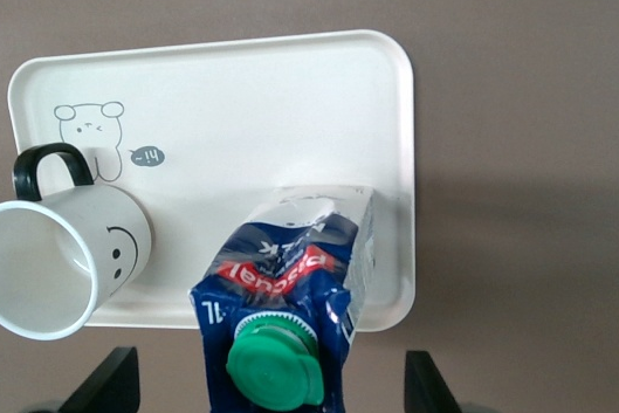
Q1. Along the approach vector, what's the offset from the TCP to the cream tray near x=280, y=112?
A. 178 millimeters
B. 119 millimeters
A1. A

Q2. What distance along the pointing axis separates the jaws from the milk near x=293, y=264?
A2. 24 millimeters.

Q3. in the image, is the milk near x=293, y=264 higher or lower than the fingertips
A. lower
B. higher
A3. B

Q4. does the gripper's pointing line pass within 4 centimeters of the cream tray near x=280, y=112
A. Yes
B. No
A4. B

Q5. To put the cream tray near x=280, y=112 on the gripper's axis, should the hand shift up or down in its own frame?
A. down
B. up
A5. B

